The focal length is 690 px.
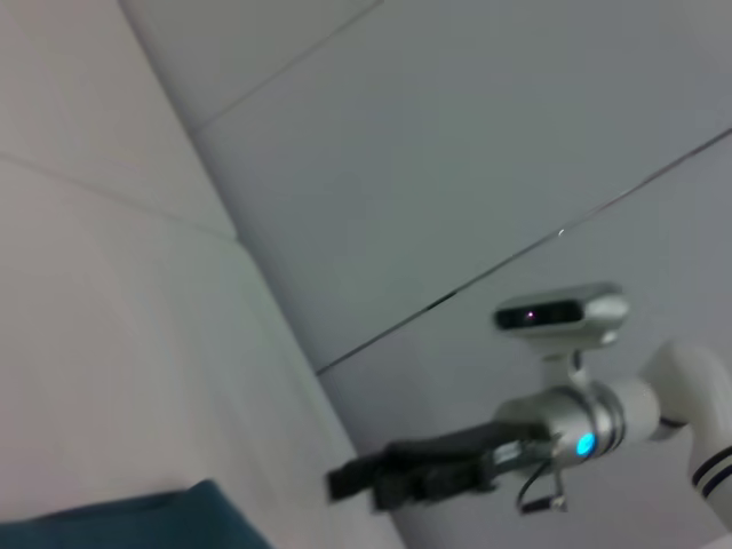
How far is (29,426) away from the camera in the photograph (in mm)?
387

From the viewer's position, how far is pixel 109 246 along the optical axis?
0.581 m

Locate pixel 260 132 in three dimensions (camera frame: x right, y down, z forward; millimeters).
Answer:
(-131, -198, 938)

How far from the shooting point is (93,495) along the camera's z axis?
15.79 inches

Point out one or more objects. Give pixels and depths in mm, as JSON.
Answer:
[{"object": "shirt", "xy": [138, 520], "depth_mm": 415}]

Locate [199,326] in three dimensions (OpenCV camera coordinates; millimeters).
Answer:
(-147, 44, 648)

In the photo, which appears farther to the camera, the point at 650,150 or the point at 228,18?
the point at 228,18

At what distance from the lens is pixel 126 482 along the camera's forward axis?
433 millimetres

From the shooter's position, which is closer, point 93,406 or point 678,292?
point 93,406

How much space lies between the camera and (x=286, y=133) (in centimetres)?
92.8

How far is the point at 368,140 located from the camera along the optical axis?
0.894 meters

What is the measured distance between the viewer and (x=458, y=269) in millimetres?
849

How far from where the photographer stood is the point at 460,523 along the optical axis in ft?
2.692

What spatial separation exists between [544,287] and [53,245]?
0.538 meters

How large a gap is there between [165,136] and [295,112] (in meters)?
0.173

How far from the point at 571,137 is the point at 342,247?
30.6 centimetres

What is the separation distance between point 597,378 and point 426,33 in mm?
470
